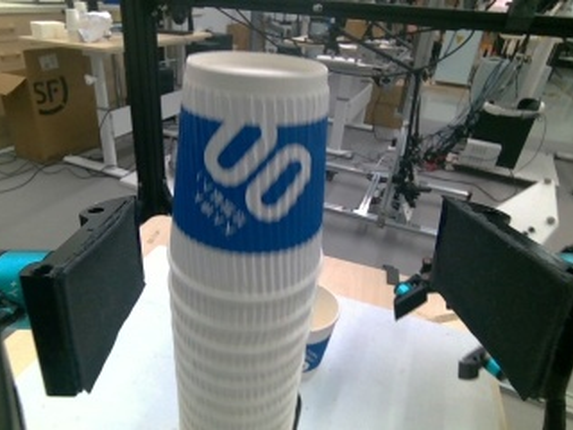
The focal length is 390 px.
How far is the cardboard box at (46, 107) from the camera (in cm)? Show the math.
True size ≈ 62.5 cm
Endpoints: (26, 50), (63, 155)
Size in pixels = sqrt((63 - 26)^2 + (155 - 50)^2) = 111 px
Distance from the camera = focal length * true size / size in pixels = 390 * 62.5 / 111 = 219.6 cm
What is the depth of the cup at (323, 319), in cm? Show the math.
True size ≈ 8.8 cm
Endpoints: (314, 370), (329, 292)
Size in pixels = sqrt((329 - 314)^2 + (370 - 292)^2) = 79 px
Distance from the camera = focal length * true size / size in pixels = 390 * 8.8 / 79 = 43.4 cm
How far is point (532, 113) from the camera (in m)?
2.429
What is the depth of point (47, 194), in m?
2.064
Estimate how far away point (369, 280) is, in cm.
62.2
